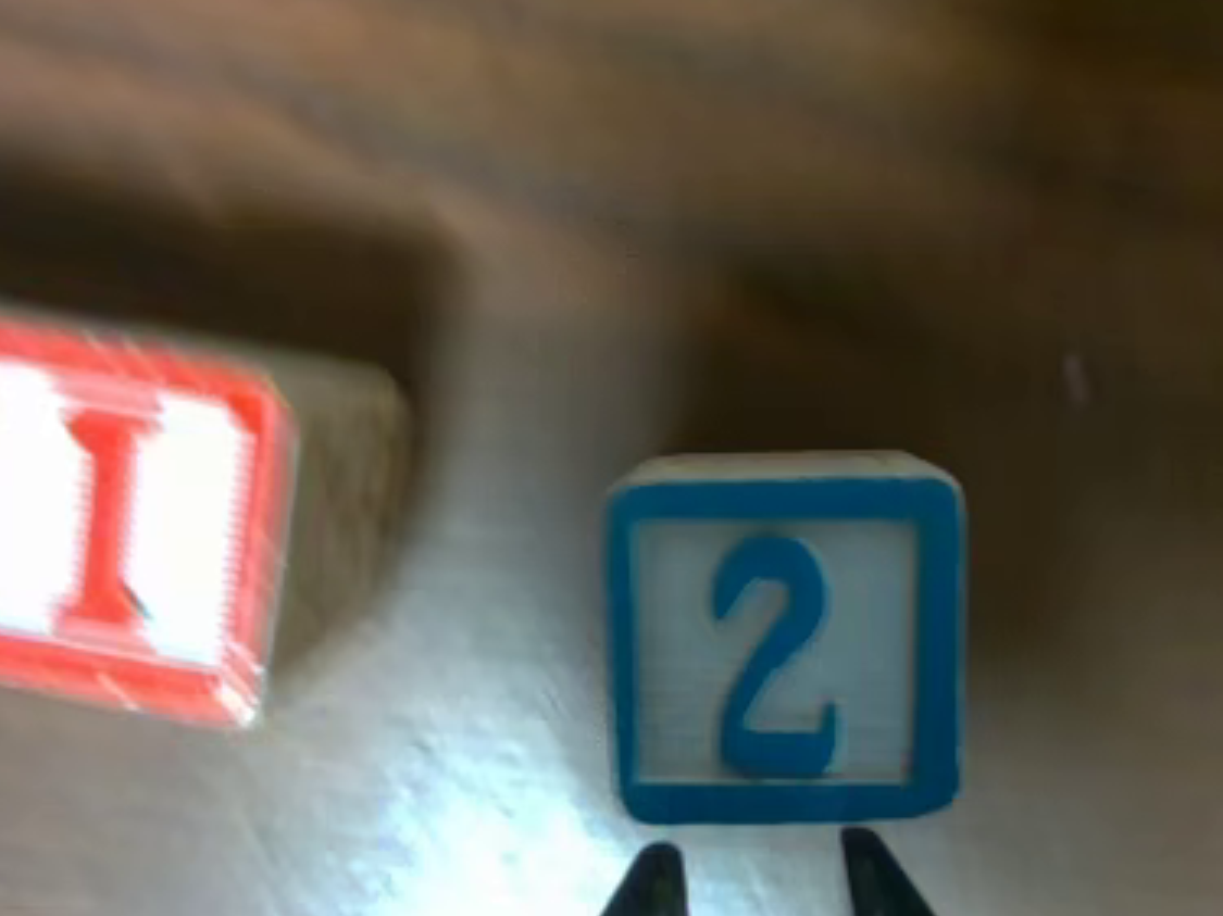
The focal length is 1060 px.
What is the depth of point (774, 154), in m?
0.11
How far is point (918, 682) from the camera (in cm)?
9.2
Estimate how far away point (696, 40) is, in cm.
11.1
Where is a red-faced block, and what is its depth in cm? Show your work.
Pixel: (125, 441)
Edges: (77, 695), (125, 347)
Apparent span = sqrt((125 - 77)^2 + (695 - 347)^2) = 351 px
True span ≈ 3.0 cm
Distance = focal length * true span / apparent span = 1060 * 3.0 / 351 = 9.1 cm
